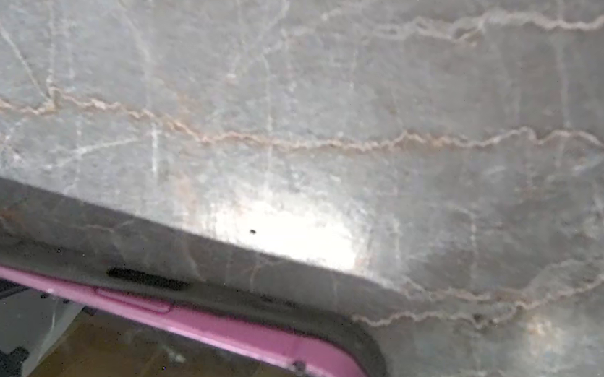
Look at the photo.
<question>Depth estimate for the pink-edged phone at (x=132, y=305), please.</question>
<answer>10.5 cm.</answer>
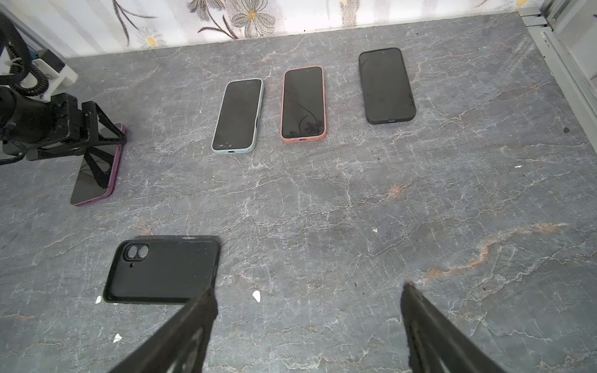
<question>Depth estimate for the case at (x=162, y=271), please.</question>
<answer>28.4 cm.</answer>
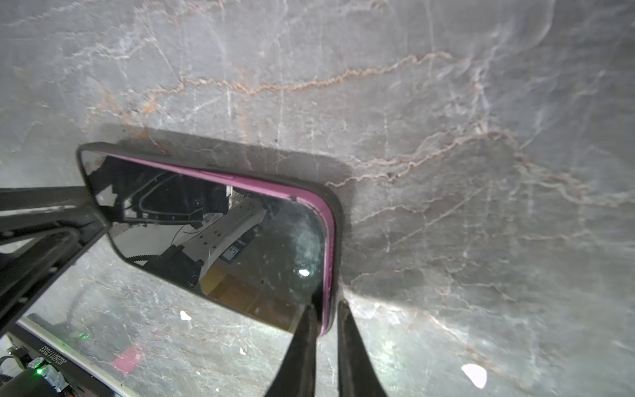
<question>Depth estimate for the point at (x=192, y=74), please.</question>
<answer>9.7 cm.</answer>
